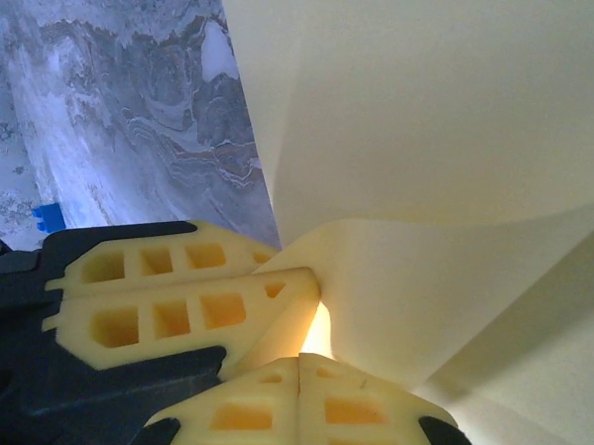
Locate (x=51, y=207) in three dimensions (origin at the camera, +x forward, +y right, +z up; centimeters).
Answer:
(43.6, -28.0, 1.7)

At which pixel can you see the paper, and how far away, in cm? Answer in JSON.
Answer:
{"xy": [422, 120], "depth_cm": 7.5}

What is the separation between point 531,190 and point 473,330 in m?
0.03

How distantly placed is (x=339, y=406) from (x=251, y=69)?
0.09 metres

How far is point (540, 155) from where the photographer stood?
2.41 inches

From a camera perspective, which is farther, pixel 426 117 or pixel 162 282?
pixel 162 282

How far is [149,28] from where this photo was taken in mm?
152

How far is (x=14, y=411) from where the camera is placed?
0.07 metres

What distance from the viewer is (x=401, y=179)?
0.08 m

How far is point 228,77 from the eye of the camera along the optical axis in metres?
0.12

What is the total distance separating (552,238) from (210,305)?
0.07 metres

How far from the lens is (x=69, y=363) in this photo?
76 mm

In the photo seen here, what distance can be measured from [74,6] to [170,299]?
0.675ft

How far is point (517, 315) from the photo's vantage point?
70 mm

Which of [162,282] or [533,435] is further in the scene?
[162,282]

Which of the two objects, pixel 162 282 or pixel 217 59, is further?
pixel 217 59

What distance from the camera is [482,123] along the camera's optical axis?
6.7 centimetres

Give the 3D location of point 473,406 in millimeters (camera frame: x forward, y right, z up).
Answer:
(83, 38, -40)
